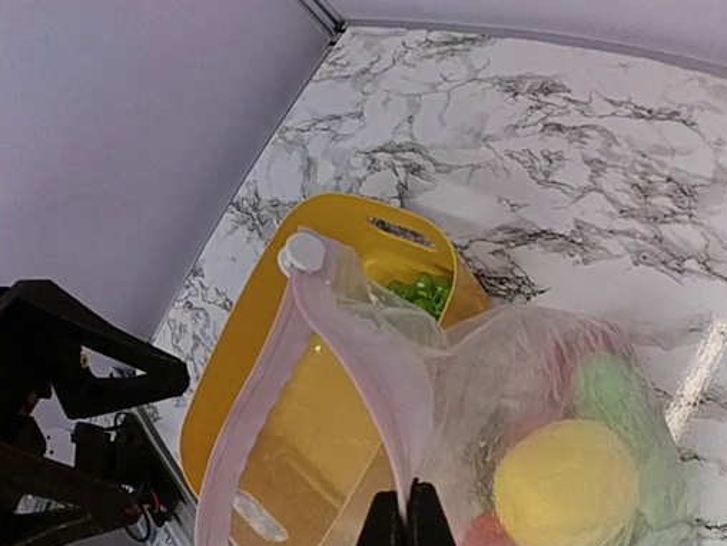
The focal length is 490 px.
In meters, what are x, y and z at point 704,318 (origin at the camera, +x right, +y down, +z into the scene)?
(0.271, 0.038, 0.327)

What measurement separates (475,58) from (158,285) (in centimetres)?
61.0

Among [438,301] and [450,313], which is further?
[438,301]

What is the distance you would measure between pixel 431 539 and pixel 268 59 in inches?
33.06

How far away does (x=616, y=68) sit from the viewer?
1.471ft

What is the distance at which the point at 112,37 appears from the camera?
0.599m

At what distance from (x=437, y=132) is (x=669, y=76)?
0.273 metres

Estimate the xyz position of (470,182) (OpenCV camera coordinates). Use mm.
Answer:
(112, -95, 508)

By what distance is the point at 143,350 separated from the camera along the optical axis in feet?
0.593

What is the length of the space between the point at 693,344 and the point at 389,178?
1.240ft

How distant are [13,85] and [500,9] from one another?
65.9 cm

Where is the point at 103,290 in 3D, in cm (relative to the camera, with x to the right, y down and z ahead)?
(-42.1, 3.0, 72.7)

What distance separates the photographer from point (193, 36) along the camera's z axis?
0.683 m

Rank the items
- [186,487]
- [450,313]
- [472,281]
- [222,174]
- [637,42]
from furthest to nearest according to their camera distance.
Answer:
[222,174], [186,487], [637,42], [472,281], [450,313]

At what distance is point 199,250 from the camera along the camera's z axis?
797mm

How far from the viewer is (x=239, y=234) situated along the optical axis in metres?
0.711

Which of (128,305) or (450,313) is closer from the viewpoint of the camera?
(450,313)

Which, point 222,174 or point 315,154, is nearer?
point 315,154

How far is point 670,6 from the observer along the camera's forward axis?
37.0cm

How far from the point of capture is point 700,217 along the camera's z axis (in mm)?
354

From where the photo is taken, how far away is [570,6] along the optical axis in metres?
0.466

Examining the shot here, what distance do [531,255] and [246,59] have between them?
1.918 ft

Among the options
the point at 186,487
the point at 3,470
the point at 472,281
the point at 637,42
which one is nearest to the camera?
the point at 3,470
